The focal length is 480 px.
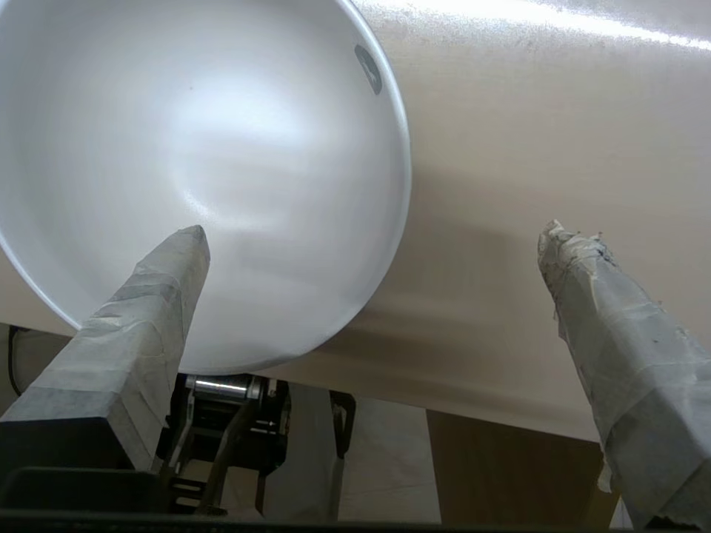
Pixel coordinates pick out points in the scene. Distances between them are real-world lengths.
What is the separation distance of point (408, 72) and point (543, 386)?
0.438ft

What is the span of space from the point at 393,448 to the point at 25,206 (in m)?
1.36

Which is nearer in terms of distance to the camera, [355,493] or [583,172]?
[583,172]

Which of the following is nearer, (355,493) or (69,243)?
(69,243)

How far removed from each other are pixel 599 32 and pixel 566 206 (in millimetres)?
57

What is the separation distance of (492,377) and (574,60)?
12.0cm

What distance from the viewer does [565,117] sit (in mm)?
163

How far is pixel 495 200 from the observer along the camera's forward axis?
0.17 meters

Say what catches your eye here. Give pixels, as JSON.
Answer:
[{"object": "dish", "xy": [160, 163]}]

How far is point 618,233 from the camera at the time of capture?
0.582ft

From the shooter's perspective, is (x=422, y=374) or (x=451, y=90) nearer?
(x=451, y=90)

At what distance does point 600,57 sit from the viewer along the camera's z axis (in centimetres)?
15.8

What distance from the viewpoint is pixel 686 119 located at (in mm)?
163

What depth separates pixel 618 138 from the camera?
16.5 cm

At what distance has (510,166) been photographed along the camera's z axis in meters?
0.17

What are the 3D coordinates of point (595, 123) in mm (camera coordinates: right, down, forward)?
(80, -48, 163)

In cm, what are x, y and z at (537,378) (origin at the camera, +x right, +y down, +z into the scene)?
(7.3, 4.5, 19.6)

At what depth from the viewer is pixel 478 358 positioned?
0.19 metres
